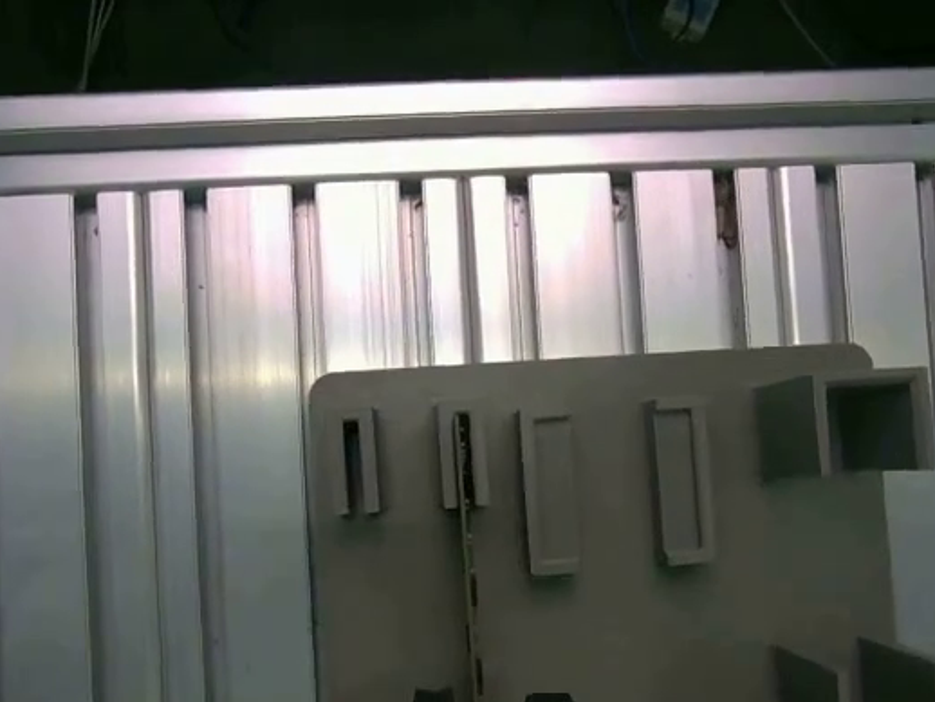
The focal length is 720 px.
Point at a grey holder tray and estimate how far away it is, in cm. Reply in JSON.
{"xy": [645, 567], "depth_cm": 25.3}
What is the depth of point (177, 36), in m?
1.08
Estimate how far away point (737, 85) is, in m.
0.27
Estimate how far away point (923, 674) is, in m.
0.23
